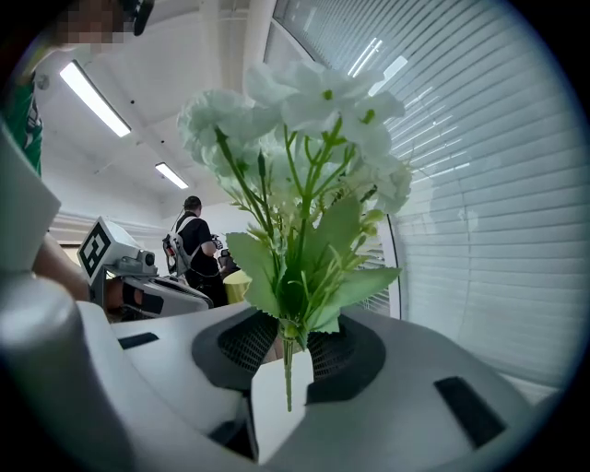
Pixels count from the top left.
the point at (397, 232) camera range: 11 in
the point at (225, 260) depth: 112 in
estimated 3D distance, the point at (385, 233) to the point at (225, 260): 123 in
